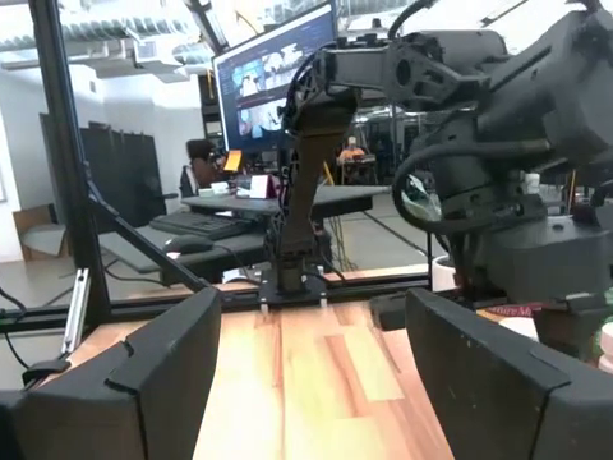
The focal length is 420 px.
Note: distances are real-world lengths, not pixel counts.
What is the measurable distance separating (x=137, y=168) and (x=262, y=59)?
162.03 inches

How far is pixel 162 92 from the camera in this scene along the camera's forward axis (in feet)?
16.728

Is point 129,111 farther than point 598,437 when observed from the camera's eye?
Yes

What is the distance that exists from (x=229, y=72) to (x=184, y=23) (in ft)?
12.767

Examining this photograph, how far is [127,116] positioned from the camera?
5011 mm

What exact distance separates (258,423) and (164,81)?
17.653 ft

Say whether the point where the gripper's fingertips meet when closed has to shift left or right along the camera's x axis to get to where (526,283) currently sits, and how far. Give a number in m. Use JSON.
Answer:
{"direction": "right", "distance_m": 0.118}

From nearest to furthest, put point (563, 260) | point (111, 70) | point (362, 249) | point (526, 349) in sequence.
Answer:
1. point (526, 349)
2. point (563, 260)
3. point (362, 249)
4. point (111, 70)

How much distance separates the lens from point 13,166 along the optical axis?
4.756 meters

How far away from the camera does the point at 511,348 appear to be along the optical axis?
0.243 feet

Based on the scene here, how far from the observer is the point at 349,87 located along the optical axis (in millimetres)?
425

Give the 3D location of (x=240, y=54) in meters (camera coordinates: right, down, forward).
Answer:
(-0.218, -0.575, 1.349)

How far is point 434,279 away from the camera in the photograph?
2.392 feet

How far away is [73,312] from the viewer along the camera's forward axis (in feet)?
2.226

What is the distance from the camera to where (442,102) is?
0.275 meters

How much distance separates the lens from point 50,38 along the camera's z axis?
661 mm

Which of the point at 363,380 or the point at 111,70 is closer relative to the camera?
the point at 363,380

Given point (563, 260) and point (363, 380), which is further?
point (363, 380)

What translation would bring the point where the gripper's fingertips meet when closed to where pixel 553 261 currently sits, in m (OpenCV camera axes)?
(0.128, -0.003, 0.120)

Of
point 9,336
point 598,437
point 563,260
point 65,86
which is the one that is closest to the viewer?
point 598,437

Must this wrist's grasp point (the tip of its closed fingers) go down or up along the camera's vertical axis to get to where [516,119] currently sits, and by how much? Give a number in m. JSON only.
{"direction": "up", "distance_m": 0.081}

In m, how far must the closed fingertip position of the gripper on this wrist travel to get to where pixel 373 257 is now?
3.377

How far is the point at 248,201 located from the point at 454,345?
1209 mm

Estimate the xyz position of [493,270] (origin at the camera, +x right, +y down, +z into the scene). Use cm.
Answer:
(11.5, 2.5, 26.3)

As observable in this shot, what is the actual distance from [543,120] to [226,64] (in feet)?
4.467

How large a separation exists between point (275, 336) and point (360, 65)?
0.417 meters

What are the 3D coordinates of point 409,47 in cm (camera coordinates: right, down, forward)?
(7.3, -13.1, 30.3)
